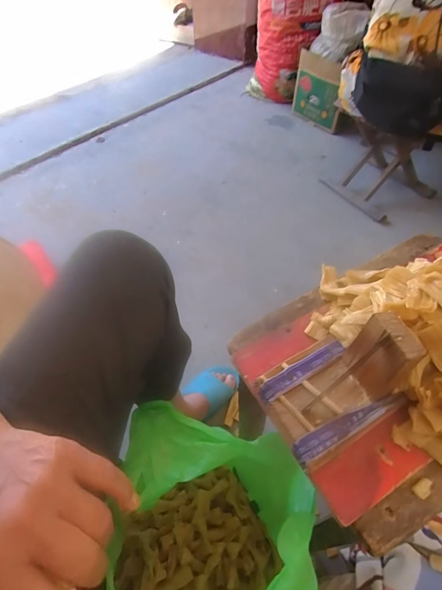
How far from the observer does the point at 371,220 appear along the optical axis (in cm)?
114.0

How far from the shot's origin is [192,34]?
217.8 centimetres

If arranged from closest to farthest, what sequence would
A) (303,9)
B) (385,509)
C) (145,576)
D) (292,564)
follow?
(385,509)
(292,564)
(145,576)
(303,9)

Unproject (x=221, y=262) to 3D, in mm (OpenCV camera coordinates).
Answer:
(1, -102, 1072)

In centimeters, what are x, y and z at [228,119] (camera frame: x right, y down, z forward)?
(3.5, -83.9, 161.5)

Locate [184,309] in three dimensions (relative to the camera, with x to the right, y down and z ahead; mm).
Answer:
(-103, 40, 941)

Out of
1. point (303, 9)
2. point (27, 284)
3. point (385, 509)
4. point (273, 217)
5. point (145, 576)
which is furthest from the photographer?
point (303, 9)

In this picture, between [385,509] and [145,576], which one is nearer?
[385,509]

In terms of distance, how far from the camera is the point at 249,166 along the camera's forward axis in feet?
4.549

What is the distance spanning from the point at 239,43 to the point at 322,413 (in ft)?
7.171

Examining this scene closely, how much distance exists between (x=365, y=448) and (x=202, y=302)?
0.700 m

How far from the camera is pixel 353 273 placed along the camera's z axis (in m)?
0.381

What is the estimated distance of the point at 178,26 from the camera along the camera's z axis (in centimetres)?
230.4

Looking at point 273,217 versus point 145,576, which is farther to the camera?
point 273,217

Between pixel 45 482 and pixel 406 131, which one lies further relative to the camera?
pixel 406 131

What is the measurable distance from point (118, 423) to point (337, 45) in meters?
1.572

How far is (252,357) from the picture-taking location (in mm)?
346

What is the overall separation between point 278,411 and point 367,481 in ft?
0.286

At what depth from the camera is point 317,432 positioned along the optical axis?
27.4 cm

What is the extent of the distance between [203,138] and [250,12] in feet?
3.800

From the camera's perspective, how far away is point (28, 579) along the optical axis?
175 mm

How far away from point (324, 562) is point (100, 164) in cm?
137.9

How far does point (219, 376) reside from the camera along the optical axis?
2.528ft
